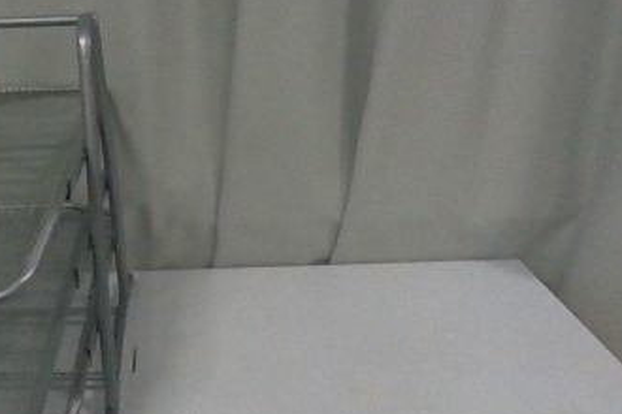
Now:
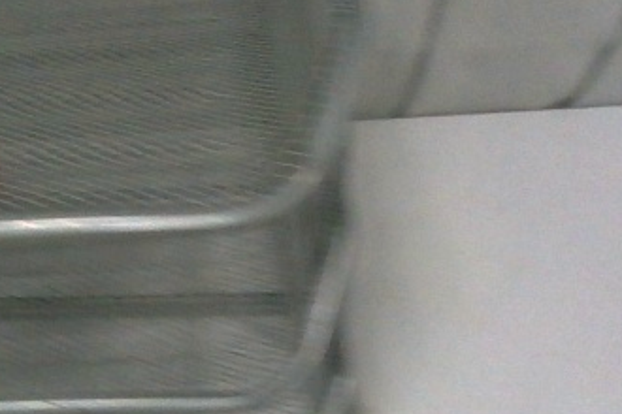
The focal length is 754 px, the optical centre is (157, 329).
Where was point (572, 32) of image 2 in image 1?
[311, 214]
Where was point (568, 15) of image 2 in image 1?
[306, 203]
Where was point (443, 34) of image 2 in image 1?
[225, 211]
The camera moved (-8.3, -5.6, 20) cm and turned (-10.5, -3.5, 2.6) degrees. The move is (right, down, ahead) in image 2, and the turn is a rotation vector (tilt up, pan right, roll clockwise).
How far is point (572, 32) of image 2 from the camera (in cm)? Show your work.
In image 1: (311, 214)
Lens distortion: small
With the camera's turn undone = (311, 214) rotated by (10.5, 3.5, -2.6) degrees = (359, 55)
Disparity in x = 359 - 572 = -213 px
Pixels from centre = 359 - 157 = 202 px
Depth = (focal length × move right - pixels from centre × move ahead) / disparity = (754 × (-8.3) - 202 × 20) / (-213) = (-6258.2 - 4040) / (-213) = -10298.2 / (-213) = 48.3 cm
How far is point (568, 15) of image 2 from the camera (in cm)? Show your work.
In image 1: (306, 203)
Lens distortion: small
With the camera's turn undone = (306, 203) rotated by (10.5, 3.5, -2.6) degrees = (354, 43)
Disparity in x = 354 - 568 = -214 px
Pixels from centre = 354 - 157 = 197 px
Depth = (focal length × move right - pixels from centre × move ahead) / disparity = (754 × (-8.3) - 197 × 20) / (-214) = (-6258.2 - 3940) / (-214) = -10198.2 / (-214) = 47.7 cm
